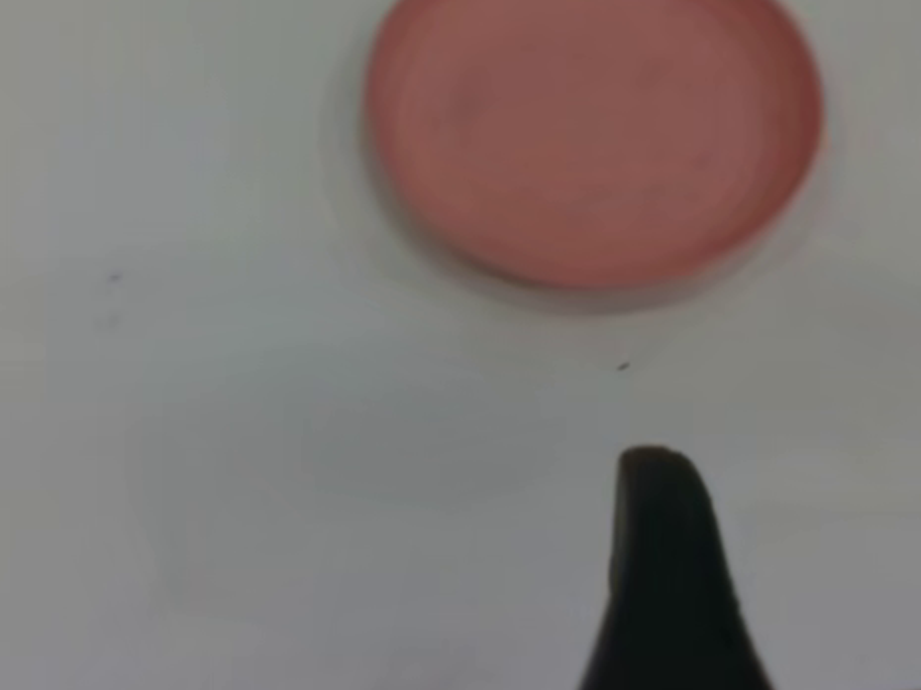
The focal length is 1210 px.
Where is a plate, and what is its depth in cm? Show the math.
Position in the image: (597, 102)
Endpoints: (365, 107), (822, 107)
Size in the image = 822 - 365 = 457 px
True size ≈ 20.0 cm
Depth = focal length × true size / size in the image = 1210 × 20.0 / 457 = 53.0 cm
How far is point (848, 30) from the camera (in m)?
0.571
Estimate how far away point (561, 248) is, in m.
0.507
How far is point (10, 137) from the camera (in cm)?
53.8
